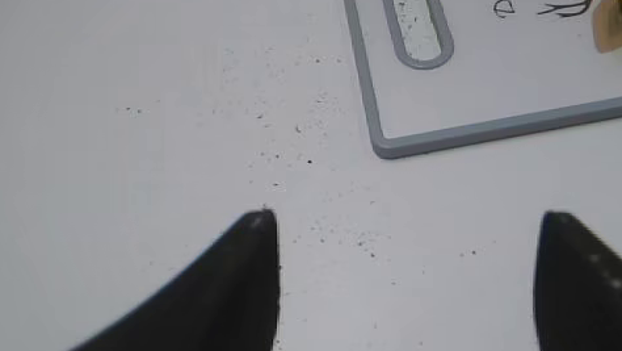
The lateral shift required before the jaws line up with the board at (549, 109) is 92mm to the right.
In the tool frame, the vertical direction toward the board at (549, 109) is down.
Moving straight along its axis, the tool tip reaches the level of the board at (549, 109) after 272mm.
